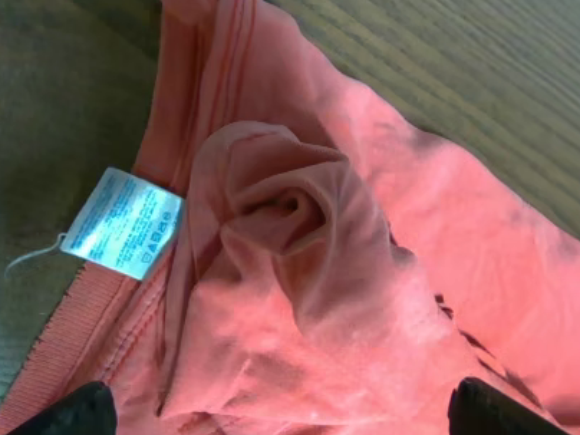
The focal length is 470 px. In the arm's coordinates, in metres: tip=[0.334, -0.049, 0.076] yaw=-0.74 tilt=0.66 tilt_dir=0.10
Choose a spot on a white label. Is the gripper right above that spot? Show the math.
White label: pixel (125, 224)
Where the gripper would land: (186, 344)
Error right in the image ≈ -0.018 m
Error up in the image ≈ 0.039 m
Image right, in the arm's axes = (cos(yaw), sin(yaw)) = (cos(-0.74), sin(-0.74)) = (0.738, -0.674)
Image up, in the arm's axes = (-sin(yaw), cos(yaw)) = (0.674, 0.738)
Move = error right · image right + error up · image up = -0.018 · (0.738, -0.674) + 0.039 · (0.674, 0.738) = (0.013, 0.041) m
New position = tip + move = (0.334, -0.049) + (0.013, 0.041) = (0.347, -0.008) m
Distance to move = √(0.013² + 0.041²) = 0.043 m
Lined up (within 0.02 m)? 0.043 ≥ 0.02, so no
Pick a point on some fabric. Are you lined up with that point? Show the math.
Fabric: pixel (363, 279)
Where the gripper would land: (186, 344)
Error right in the image ≈ 0.046 m
Error up in the image ≈ 0.023 m
Image right, in the arm's axes = (cos(yaw), sin(yaw)) = (cos(-0.74), sin(-0.74)) = (0.738, -0.674)
Image up, in the arm's axes = (-sin(yaw), cos(yaw)) = (0.674, 0.738)
Move = error right · image right + error up · image up = 0.046 · (0.738, -0.674) + 0.023 · (0.674, 0.738) = (0.049, -0.014) m
New position = tip + move = (0.334, -0.049) + (0.049, -0.014) = (0.383, -0.063) m
Distance to move = √(0.049² + (-0.014)²) = 0.051 m
Lined up (within 0.02 m)? 0.051 ≥ 0.02, so no
